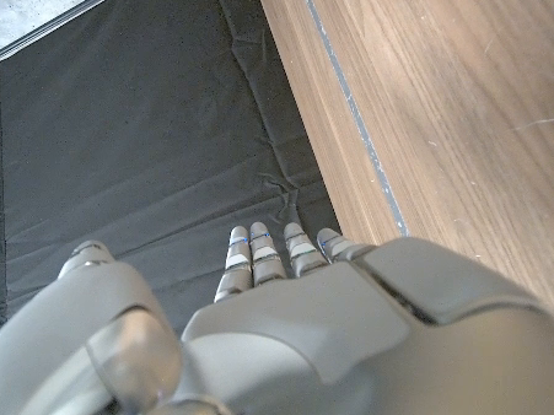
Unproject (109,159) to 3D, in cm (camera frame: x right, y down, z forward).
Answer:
(-44.4, -11.9, 66.2)

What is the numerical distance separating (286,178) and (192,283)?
298mm

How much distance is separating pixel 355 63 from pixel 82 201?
0.683 meters

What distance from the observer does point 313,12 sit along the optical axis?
0.387m

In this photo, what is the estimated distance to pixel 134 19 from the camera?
2.508ft

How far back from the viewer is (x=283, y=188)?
2.016 feet

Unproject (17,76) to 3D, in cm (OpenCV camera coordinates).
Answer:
(-83.5, -39.0, 75.8)

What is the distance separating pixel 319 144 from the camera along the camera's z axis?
1.819 ft

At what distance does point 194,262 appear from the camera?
1.929 ft

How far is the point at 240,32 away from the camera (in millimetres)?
719

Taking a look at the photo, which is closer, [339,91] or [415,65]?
[415,65]

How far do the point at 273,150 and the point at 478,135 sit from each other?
1.540 feet

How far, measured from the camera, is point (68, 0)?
2.675 feet

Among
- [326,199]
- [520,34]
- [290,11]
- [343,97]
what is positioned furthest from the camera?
[326,199]

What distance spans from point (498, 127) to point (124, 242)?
2.173 ft

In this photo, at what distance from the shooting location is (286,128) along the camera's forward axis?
64.6 centimetres

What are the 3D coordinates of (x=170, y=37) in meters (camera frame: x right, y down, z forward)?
(-0.304, -0.442, 0.736)

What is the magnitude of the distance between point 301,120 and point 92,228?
1.853ft

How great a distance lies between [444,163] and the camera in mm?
232

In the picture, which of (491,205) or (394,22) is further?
(394,22)

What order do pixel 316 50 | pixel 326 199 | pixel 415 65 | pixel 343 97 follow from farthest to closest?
pixel 326 199 → pixel 316 50 → pixel 343 97 → pixel 415 65

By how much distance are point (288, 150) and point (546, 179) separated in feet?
1.627

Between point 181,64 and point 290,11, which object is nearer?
point 290,11
